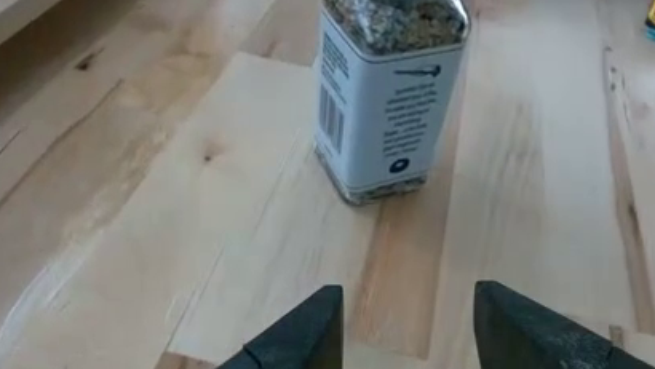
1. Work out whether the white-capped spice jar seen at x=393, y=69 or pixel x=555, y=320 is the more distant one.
I think the white-capped spice jar seen at x=393, y=69.
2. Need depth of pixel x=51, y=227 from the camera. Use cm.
Somewhere near 21.0 centimetres.
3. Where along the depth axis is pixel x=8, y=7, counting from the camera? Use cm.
Roughly 24.0 centimetres.
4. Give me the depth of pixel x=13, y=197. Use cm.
I'd say 22.1 centimetres.
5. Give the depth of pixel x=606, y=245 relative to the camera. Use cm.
Depth: 22.1 centimetres.
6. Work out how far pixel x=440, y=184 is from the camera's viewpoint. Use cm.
It's about 24.2 centimetres away.
